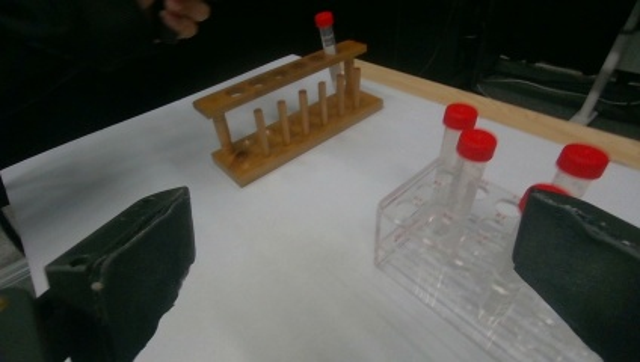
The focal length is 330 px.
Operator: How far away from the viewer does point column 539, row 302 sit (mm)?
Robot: It's 171 millimetres away.
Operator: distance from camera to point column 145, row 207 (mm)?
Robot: Depth: 73 millimetres.
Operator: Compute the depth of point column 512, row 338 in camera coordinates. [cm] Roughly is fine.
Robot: Point column 512, row 338 sits about 22 centimetres away.
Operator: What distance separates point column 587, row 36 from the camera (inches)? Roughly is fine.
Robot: 66 inches.
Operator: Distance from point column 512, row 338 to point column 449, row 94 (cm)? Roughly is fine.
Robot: 41 centimetres
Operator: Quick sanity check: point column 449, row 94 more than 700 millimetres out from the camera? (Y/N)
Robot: N.
